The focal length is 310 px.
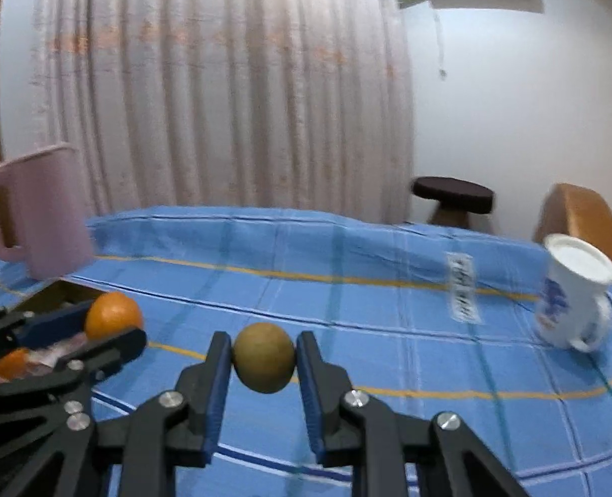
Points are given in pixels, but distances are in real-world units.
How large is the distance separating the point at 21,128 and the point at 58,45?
32.0 cm

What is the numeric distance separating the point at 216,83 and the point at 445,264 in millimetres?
1198

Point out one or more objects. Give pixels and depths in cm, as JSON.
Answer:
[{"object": "brown-green round fruit", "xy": [264, 356], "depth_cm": 10.7}]

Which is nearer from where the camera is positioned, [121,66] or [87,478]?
[87,478]

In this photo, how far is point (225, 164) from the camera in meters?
1.281

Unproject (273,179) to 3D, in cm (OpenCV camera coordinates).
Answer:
(-15.4, -33.4, 146.2)

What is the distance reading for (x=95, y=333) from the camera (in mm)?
132

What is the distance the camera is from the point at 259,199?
4.857 ft

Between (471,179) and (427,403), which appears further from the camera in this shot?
(471,179)

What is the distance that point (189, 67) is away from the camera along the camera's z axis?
1.042 m

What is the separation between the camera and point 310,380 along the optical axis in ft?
0.292

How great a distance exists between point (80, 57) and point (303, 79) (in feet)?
3.469

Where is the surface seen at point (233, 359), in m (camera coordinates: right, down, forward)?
(-0.027, 0.043, 0.111)

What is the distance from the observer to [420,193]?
6.363ft

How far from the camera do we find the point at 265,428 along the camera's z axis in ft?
0.605

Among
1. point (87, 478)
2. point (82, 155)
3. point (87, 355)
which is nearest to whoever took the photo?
point (87, 478)

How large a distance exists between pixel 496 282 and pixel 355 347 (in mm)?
206

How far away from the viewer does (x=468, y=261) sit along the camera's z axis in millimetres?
339
